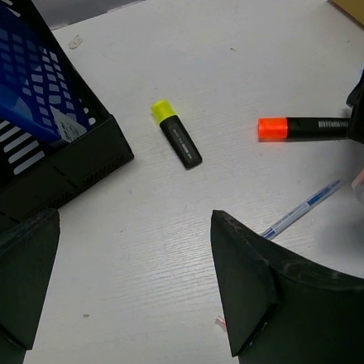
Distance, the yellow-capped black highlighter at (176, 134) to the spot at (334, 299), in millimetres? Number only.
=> 372
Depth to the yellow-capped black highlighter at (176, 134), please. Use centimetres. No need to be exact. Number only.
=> 42
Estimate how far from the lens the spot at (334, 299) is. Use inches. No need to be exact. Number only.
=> 2
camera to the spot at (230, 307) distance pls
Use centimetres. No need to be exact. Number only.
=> 12
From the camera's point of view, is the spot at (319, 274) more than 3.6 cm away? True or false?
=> true
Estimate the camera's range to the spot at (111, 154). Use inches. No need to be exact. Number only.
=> 15
